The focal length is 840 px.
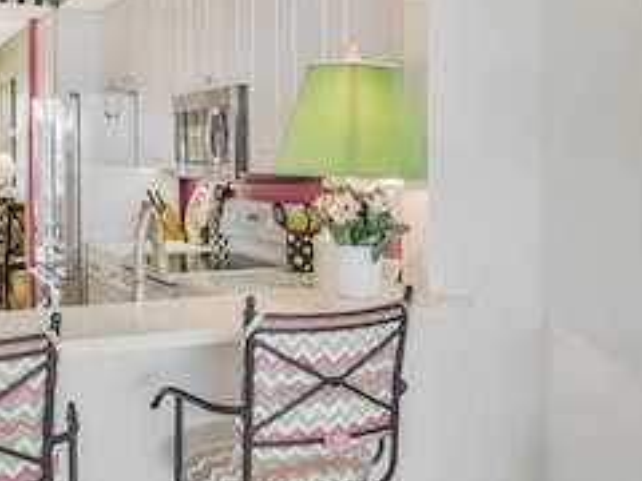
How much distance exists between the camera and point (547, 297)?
2.54m

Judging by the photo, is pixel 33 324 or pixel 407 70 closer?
pixel 33 324

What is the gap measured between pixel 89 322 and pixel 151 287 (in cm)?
168

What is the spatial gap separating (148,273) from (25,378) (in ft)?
7.44

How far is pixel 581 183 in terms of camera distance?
7.85 ft

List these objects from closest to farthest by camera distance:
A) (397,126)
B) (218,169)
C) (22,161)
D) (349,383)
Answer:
(349,383) → (397,126) → (218,169) → (22,161)

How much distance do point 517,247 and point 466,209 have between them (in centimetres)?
22

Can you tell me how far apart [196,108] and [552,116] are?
208 centimetres

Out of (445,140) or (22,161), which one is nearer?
(445,140)

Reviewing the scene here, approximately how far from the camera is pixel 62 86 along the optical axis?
5.77 meters

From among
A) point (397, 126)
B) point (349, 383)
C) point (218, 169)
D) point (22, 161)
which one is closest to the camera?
point (349, 383)

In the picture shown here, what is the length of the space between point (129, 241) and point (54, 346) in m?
3.83

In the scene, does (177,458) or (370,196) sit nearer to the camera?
(177,458)

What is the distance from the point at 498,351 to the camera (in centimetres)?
250

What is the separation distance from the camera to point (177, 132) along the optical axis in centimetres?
441

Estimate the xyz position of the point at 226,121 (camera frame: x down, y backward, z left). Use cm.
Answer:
(-54, -373, 42)

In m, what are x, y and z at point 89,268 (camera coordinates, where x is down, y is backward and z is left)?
(0.16, -5.27, 1.44)

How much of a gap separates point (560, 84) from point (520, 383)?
2.92 feet

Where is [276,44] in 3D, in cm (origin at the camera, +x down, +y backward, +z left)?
(-80, -334, 18)

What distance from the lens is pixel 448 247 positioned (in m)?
2.37

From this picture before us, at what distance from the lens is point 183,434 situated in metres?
2.00

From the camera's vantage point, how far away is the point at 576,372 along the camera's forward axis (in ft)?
8.02

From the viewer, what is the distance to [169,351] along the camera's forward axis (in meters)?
2.01
